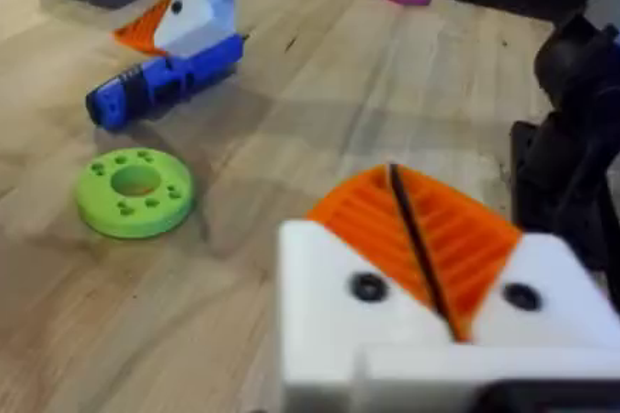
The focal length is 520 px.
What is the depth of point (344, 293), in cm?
11.0
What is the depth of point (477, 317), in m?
0.109
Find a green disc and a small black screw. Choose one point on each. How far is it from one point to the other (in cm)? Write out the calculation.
Green disc: at (133, 188), depth ≈ 41.0 cm
Small black screw: at (367, 284), depth ≈ 11.5 cm
Gap in the image plane ≈ 12.6 cm
Depth gap = 41.0 − 11.5 = 29.5 cm
Total distance = √(gap in the image plane² + depth gap²) = √(12.6² + 29.5²) = 32.1 cm
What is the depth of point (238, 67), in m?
0.604
